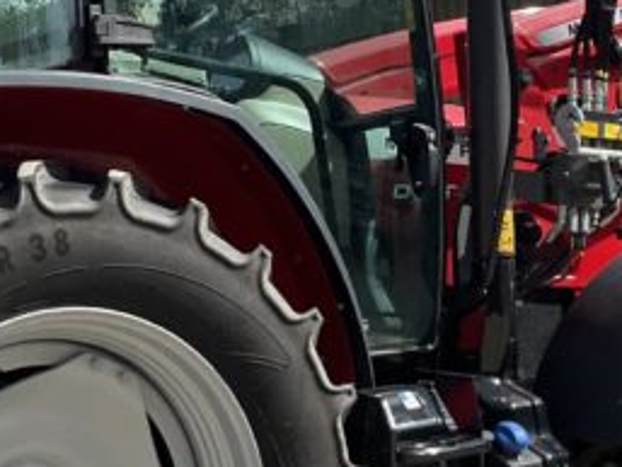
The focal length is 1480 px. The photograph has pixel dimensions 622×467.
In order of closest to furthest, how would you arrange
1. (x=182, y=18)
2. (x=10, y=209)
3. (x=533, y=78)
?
1. (x=10, y=209)
2. (x=182, y=18)
3. (x=533, y=78)

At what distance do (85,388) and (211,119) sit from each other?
65 cm

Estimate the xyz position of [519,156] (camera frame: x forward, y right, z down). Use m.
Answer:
(4.48, 0.62, -0.23)

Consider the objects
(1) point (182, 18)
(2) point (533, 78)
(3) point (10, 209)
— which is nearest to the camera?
(3) point (10, 209)

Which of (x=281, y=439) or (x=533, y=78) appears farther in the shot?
(x=533, y=78)

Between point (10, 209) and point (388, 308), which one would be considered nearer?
point (10, 209)

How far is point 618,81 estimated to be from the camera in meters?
4.65

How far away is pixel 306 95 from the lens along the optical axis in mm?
3774

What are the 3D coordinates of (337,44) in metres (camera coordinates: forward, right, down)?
(3.88, 0.07, -0.49)

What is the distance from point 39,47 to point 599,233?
7.39ft

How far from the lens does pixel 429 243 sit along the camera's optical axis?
3958mm

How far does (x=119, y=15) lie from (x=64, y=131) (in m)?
0.33

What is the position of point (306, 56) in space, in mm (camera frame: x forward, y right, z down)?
(3813, -14, -454)

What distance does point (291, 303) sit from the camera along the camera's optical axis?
365 cm

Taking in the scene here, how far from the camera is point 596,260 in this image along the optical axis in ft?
16.3

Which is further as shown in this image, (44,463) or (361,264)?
(361,264)

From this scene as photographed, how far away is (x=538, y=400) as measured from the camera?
3964mm

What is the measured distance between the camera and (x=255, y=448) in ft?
10.3

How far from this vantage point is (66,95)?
3142 millimetres

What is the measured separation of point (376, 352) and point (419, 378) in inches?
9.3

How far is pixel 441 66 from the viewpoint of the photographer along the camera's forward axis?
4.56 meters

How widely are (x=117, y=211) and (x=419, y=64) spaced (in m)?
1.33

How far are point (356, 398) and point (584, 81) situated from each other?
1.39 meters
